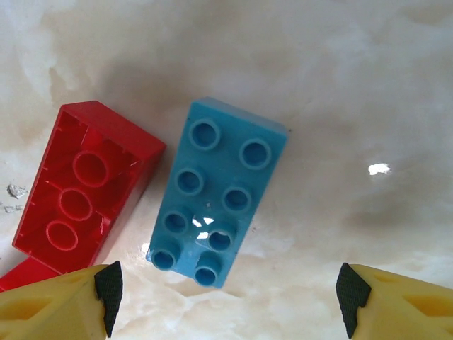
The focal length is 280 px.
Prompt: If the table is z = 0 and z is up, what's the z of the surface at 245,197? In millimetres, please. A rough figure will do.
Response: 16 mm

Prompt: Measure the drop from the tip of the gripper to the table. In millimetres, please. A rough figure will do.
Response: 27 mm

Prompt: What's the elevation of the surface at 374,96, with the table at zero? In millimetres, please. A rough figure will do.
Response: 0 mm

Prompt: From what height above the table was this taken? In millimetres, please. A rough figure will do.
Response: 103 mm

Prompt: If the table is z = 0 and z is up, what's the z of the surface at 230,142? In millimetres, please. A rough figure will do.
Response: 16 mm

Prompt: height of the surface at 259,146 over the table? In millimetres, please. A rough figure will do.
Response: 15 mm

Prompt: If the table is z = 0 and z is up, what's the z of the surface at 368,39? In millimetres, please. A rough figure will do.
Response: 0 mm

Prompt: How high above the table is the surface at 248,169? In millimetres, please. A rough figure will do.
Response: 16 mm

